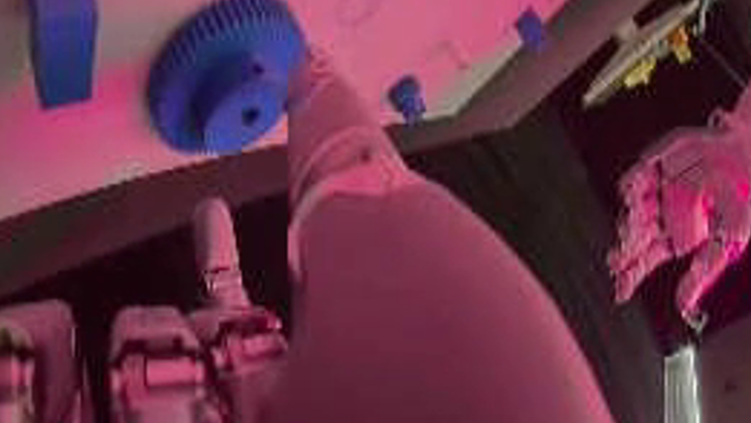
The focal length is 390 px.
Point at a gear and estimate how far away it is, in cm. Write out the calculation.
Location: (228, 67)
Edge pixels: (163, 140), (291, 12)
Size in pixels = sqrt((291 - 163)^2 + (140 - 12)^2) = 181 px
Real size ≈ 5.9 cm
Depth = focal length * real size / size in pixels = 390 * 5.9 / 181 = 12.7 cm
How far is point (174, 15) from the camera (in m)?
0.105
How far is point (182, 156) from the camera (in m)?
0.172
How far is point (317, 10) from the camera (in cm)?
14.2
